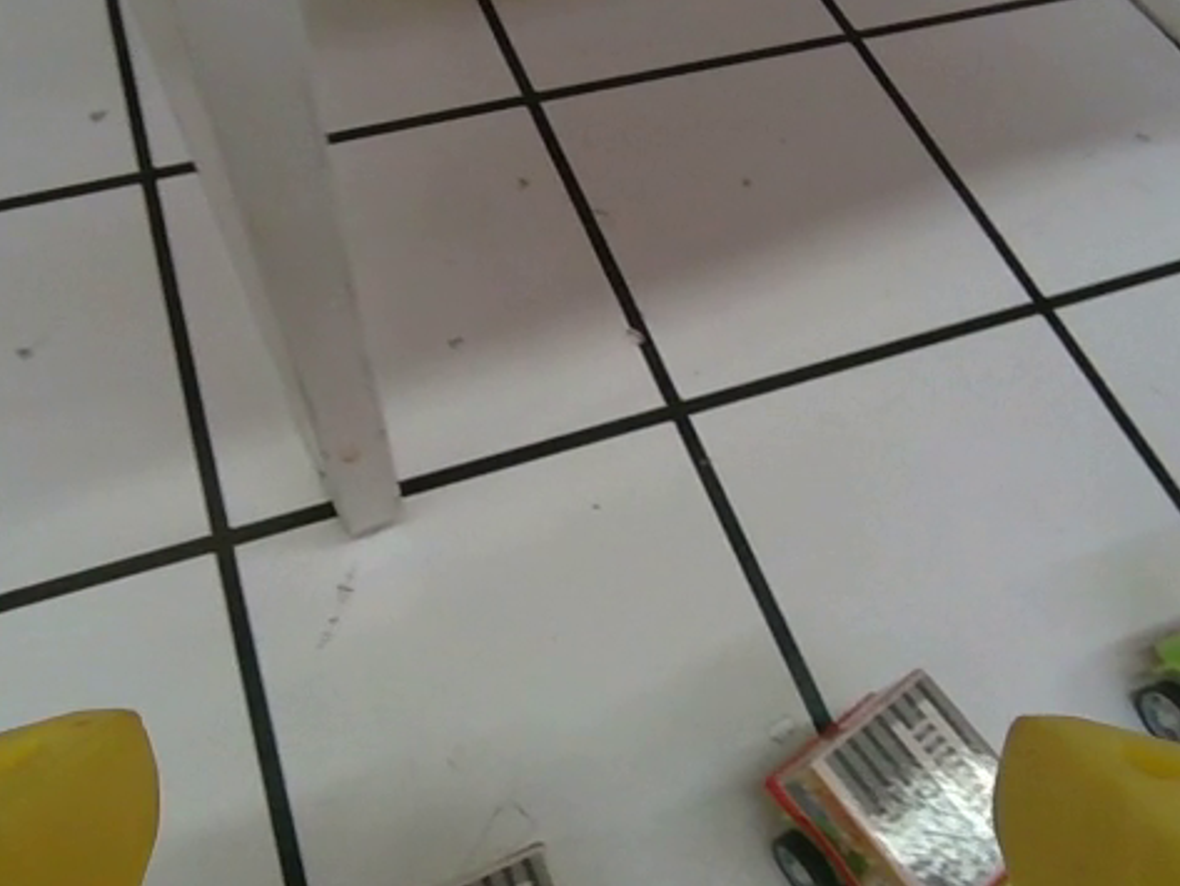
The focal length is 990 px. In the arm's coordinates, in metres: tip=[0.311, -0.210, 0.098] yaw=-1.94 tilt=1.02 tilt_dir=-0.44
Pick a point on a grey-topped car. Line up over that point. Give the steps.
Grey-topped car: pixel (904, 809)
Where the gripper would land: (533, 843)
Gap right in the image ≈ 0.056 m
Gap up in the image ≈ 0.005 m
Image right, in the arm's axes = (cos(yaw), sin(yaw)) = (cos(-1.94), sin(-1.94)) = (-0.361, -0.933)
Image up, in the arm's axes = (-sin(yaw), cos(yaw)) = (0.933, -0.361)
Move = gap right × image right + gap up × image up = 0.056 × (-0.361, -0.933) + 0.005 × (0.933, -0.361) = (-0.016, -0.054) m
Goal = tip + move = (0.311, -0.210) + (-0.016, -0.054) = (0.295, -0.264) m
Distance to move = √((-0.016)² + (-0.054)²) = 0.056 m
Already lined up (within 0.02 m)? 0.056 ≥ 0.02, so no
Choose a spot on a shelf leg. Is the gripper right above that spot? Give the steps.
Shelf leg: pixel (245, 173)
Where the gripper would land: (533, 843)
Gap right in the image ≈ -0.039 m
Gap up in the image ≈ 0.061 m
Image right, in the arm's axes = (cos(yaw), sin(yaw)) = (cos(-1.94), sin(-1.94)) = (-0.361, -0.933)
Image up, in the arm's axes = (-sin(yaw), cos(yaw)) = (0.933, -0.361)
Move = gap right × image right + gap up × image up = -0.039 × (-0.361, -0.933) + 0.061 × (0.933, -0.361) = (0.071, 0.014) m
Goal = tip + move = (0.311, -0.210) + (0.071, 0.014) = (0.382, -0.196) m
Distance to move = √(0.071² + 0.014²) = 0.072 m
Lined up (within 0.02 m)? 0.072 ≥ 0.02, so no
